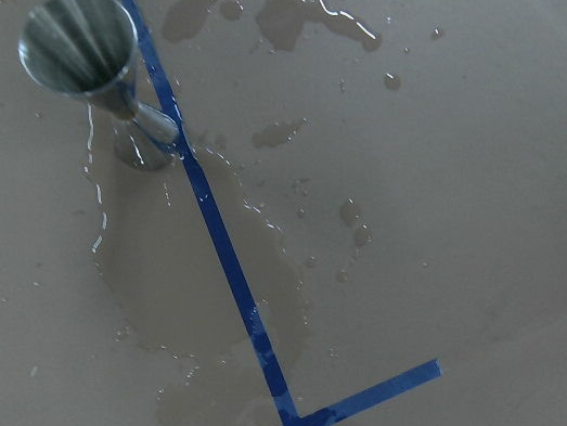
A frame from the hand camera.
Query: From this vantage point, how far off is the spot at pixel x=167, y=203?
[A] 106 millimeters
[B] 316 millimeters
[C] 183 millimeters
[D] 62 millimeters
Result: [B]
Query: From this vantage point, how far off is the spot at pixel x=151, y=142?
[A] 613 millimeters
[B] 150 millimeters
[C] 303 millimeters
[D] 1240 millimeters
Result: [C]
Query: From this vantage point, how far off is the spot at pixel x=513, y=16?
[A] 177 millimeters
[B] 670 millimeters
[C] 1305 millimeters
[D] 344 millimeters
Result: [D]
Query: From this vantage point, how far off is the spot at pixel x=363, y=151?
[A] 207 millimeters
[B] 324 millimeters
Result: [B]
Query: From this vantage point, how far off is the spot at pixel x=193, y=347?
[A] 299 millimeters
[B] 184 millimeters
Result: [A]
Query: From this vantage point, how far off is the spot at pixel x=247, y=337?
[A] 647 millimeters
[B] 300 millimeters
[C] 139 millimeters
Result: [B]
